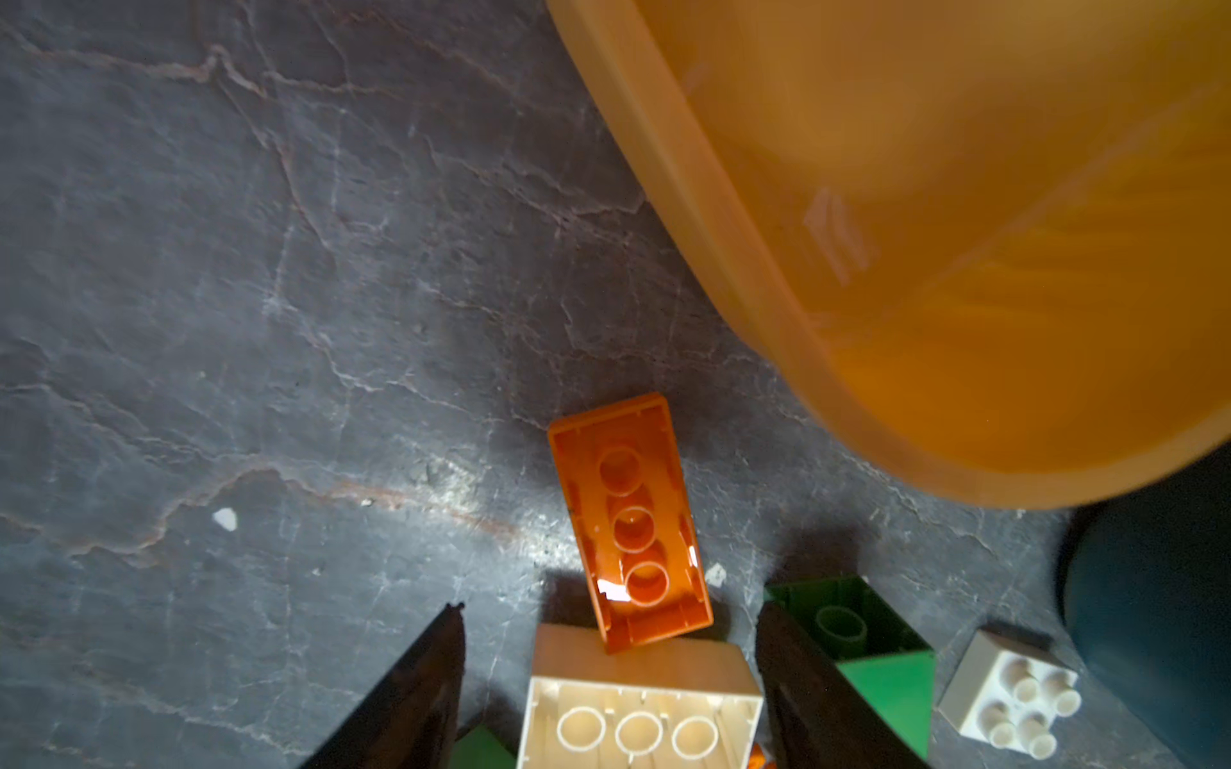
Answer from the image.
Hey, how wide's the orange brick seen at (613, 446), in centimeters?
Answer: about 3.2 centimeters
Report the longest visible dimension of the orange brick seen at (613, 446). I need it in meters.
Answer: about 0.066 meters
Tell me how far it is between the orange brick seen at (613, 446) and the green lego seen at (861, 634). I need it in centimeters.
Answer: about 8.5 centimeters
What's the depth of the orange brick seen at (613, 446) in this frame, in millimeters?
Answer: about 113 millimeters
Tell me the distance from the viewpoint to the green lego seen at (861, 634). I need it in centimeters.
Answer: about 12.0 centimeters
